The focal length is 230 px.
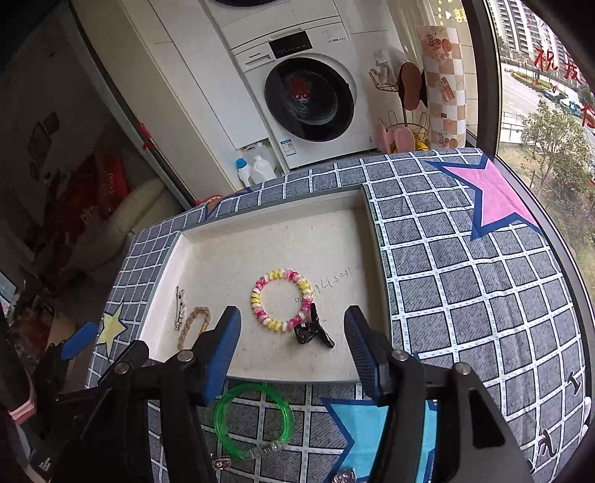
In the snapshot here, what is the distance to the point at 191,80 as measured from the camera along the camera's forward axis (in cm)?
90.9

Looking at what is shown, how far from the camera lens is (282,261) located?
0.27 metres

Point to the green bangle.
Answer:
(254, 420)

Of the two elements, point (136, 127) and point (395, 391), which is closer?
point (395, 391)

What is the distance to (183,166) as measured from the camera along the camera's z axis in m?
1.02

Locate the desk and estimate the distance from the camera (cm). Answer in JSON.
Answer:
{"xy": [465, 279], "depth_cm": 17.2}

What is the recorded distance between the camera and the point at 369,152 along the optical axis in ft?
4.22

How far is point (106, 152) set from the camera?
47.93 inches

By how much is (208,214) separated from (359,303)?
0.32 metres

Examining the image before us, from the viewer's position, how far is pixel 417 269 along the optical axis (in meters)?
0.20

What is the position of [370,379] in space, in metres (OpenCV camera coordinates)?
(0.029, 0.046, 0.072)

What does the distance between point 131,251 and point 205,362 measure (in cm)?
52.1

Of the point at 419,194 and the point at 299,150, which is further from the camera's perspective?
the point at 299,150

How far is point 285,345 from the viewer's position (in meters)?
0.20

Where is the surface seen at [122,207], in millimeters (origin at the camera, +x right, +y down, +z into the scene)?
(-871, -236, 929)

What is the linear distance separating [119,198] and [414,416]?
5.749 feet

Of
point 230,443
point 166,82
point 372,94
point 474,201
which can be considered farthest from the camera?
point 372,94

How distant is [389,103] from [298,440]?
1.43 m

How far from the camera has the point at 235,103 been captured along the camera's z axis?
1.08 meters
